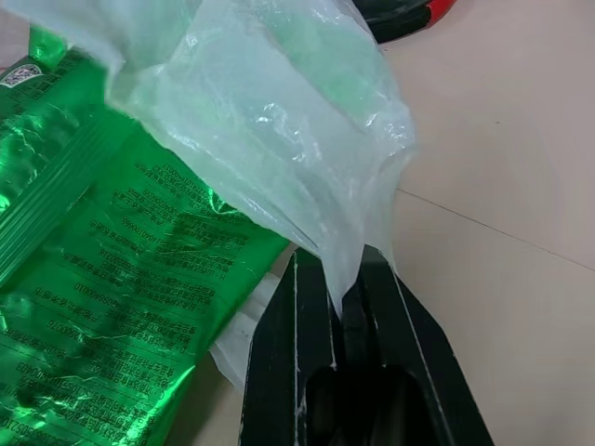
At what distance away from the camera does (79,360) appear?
91 mm

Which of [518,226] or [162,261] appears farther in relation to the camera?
[518,226]

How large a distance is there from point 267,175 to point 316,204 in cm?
1.3

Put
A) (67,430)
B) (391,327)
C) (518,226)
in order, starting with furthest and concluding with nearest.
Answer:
(518,226)
(67,430)
(391,327)

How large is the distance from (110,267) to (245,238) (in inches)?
1.45

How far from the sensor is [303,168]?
0.08 m

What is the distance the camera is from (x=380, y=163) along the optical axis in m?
0.09

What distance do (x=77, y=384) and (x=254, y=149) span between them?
0.07 meters

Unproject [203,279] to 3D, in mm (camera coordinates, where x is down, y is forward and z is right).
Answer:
(15, 98, -24)

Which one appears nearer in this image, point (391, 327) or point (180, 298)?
point (391, 327)

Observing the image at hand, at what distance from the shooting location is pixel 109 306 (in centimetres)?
9.4

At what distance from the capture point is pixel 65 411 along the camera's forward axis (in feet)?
0.29

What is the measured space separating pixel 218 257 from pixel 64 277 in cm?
3.9

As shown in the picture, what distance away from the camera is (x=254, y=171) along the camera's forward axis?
0.258 feet

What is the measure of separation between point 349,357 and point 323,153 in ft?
0.14

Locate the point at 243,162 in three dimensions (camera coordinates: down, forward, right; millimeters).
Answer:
(-13, 80, -11)

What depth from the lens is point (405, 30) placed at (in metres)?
0.26

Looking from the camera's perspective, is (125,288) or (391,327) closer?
(391,327)

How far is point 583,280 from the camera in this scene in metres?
0.15

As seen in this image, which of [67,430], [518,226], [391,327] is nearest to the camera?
[391,327]

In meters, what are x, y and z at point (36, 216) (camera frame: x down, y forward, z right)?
(-0.001, 0.093, -0.066)

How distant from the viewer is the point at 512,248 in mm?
160

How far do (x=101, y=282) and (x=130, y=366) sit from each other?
0.02 metres
